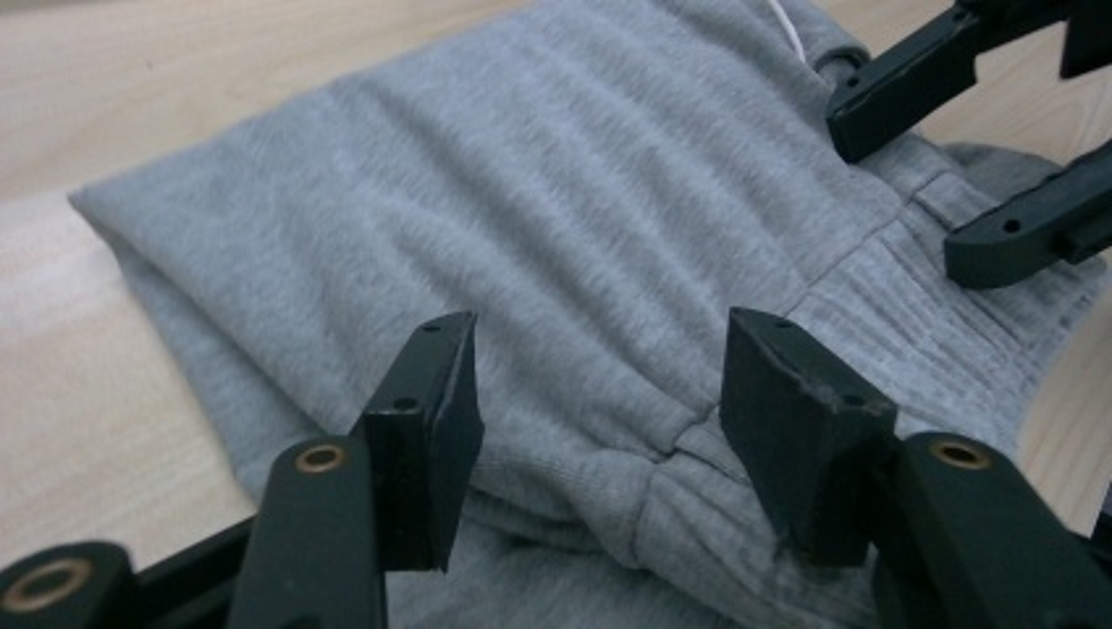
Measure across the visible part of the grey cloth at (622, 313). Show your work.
Actual size ~ 20.7 cm
Endpoints: (150, 313), (1081, 313)
Size in pixels = 1081 - 150 = 931 px
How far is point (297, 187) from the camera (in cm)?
13.9
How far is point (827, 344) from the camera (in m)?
0.107
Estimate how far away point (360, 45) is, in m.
0.218
